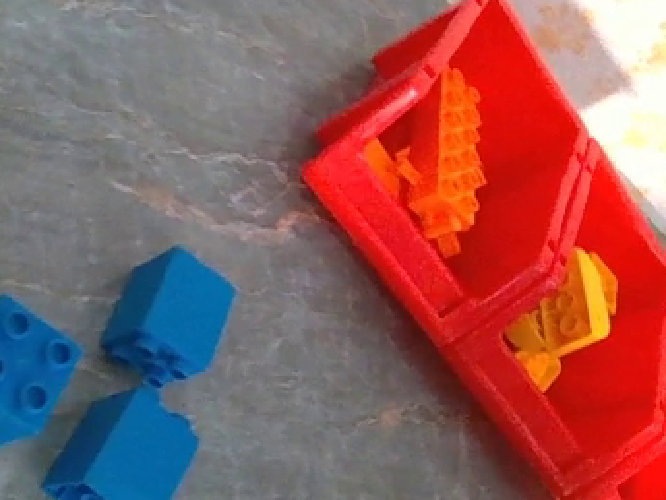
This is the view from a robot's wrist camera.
How far is it from the surface at [107, 475] over to the surface at [494, 249]? Report lengths in mm. Leave out the unit. 262
camera distance: the surface at [107, 475] less than the surface at [409, 99]? True or false? true
Depth order question: does the surface at [366, 196] come after the surface at [494, 249] going away from the camera? True or false? false
Please compute the straight-line distance between the surface at [324, 177] and the surface at [409, 99]. Report lengths in mm. Leave out the unit. 53
